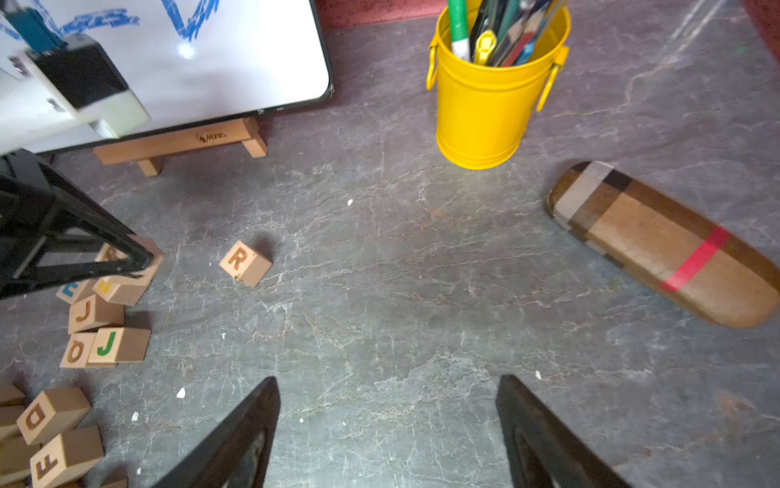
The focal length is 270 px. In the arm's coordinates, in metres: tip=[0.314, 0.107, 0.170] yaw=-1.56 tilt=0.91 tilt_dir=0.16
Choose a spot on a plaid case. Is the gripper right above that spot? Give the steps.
Plaid case: pixel (667, 246)
Where the gripper would land: (420, 382)
Offset right in the picture ≈ 0.194 m
Offset up in the picture ≈ 0.090 m
Picture right, in the arm's axes = (cos(yaw), sin(yaw)) = (cos(-1.56), sin(-1.56)) = (0.011, -1.000)
Picture up, in the arm's axes = (-sin(yaw), cos(yaw)) = (1.000, 0.011)
Move = offset right * picture right + offset up * picture up = 0.194 * (0.011, -1.000) + 0.090 * (1.000, 0.011) = (0.092, -0.193) m
Goal = tip + move = (0.314, 0.107) + (0.092, -0.193) = (0.406, -0.086) m
Length of the move = sqrt(0.092^2 + (-0.193)^2) = 0.214 m
Lined up (within 0.02 m)? 0.214 >= 0.02, so no
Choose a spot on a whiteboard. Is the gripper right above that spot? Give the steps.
Whiteboard: pixel (209, 59)
Where the gripper would land: (420, 382)
Offset right in the picture ≈ -0.192 m
Offset up in the picture ≈ 0.273 m
Picture right, in the arm's axes = (cos(yaw), sin(yaw)) = (cos(-1.56), sin(-1.56)) = (0.011, -1.000)
Picture up, in the arm's axes = (-sin(yaw), cos(yaw)) = (1.000, 0.011)
Move = offset right * picture right + offset up * picture up = -0.192 * (0.011, -1.000) + 0.273 * (1.000, 0.011) = (0.271, 0.195) m
Goal = tip + move = (0.314, 0.107) + (0.271, 0.195) = (0.585, 0.302) m
Length of the move = sqrt(0.271^2 + 0.195^2) = 0.334 m
Lined up (within 0.02 m)? 0.334 >= 0.02, so no
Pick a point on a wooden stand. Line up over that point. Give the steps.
Wooden stand: pixel (144, 149)
Where the gripper would land: (420, 382)
Offset right in the picture ≈ -0.303 m
Offset up in the picture ≈ 0.222 m
Picture right, in the arm's axes = (cos(yaw), sin(yaw)) = (cos(-1.56), sin(-1.56)) = (0.011, -1.000)
Picture up, in the arm's axes = (-sin(yaw), cos(yaw)) = (1.000, 0.011)
Move = offset right * picture right + offset up * picture up = -0.303 * (0.011, -1.000) + 0.222 * (1.000, 0.011) = (0.219, 0.305) m
Goal = tip + move = (0.314, 0.107) + (0.219, 0.305) = (0.533, 0.412) m
Length of the move = sqrt(0.219^2 + 0.305^2) = 0.375 m
Lined up before moving (within 0.02 m)? 0.375 >= 0.02, so no
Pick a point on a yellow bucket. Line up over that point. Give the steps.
Yellow bucket: pixel (488, 99)
Where the gripper would land: (420, 382)
Offset right in the picture ≈ 0.069 m
Offset up in the picture ≈ 0.192 m
Picture right, in the arm's axes = (cos(yaw), sin(yaw)) = (cos(-1.56), sin(-1.56)) = (0.011, -1.000)
Picture up, in the arm's axes = (-sin(yaw), cos(yaw)) = (1.000, 0.011)
Move = offset right * picture right + offset up * picture up = 0.069 * (0.011, -1.000) + 0.192 * (1.000, 0.011) = (0.193, -0.067) m
Goal = tip + move = (0.314, 0.107) + (0.193, -0.067) = (0.507, 0.040) m
Length of the move = sqrt(0.193^2 + (-0.067)^2) = 0.204 m
Lined up before moving (within 0.02 m)? 0.204 >= 0.02, so no
